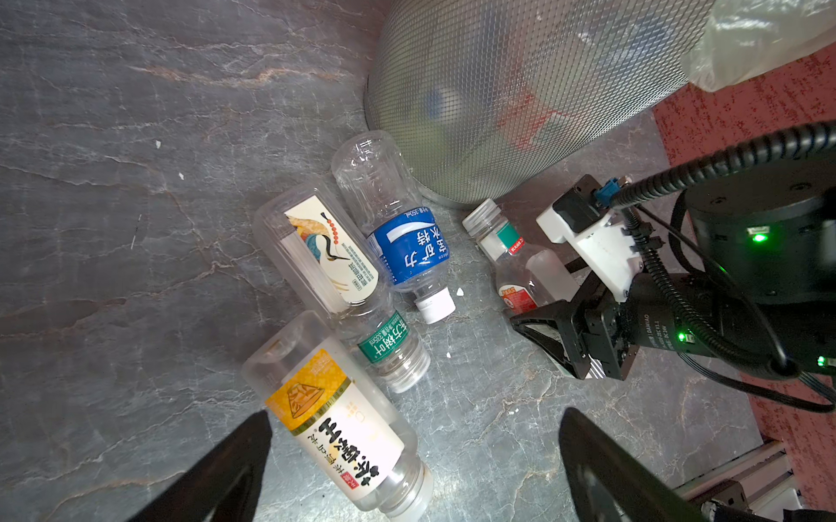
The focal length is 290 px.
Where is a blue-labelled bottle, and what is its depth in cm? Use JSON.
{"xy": [396, 222], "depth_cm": 23.8}
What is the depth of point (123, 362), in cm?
18.9
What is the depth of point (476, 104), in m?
0.224
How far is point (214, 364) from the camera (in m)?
0.209
